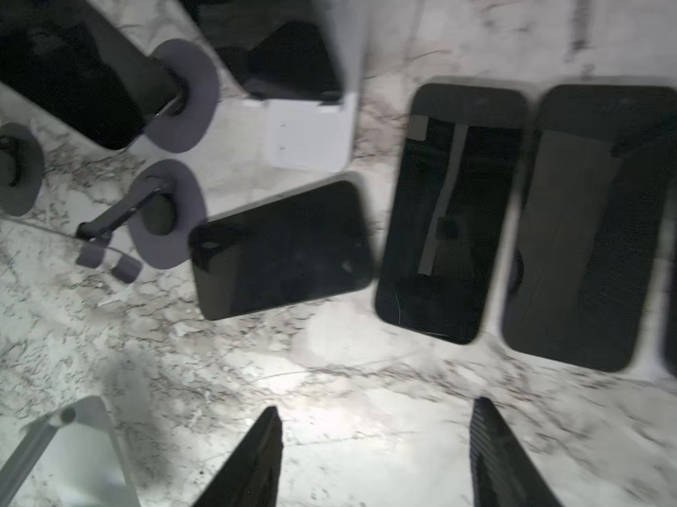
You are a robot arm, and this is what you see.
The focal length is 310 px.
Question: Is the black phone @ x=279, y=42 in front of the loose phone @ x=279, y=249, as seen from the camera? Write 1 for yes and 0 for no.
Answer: 1

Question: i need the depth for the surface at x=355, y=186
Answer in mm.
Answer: About 213 mm.

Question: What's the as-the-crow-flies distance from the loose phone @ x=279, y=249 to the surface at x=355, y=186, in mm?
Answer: About 71 mm.

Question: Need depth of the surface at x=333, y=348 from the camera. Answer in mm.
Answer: About 230 mm.

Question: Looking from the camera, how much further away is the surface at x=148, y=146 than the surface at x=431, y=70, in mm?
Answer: About 78 mm.

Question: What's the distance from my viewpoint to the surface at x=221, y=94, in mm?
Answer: About 251 mm.

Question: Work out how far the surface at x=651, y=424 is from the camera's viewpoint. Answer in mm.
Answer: About 169 mm.

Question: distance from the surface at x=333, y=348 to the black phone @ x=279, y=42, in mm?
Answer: About 180 mm.

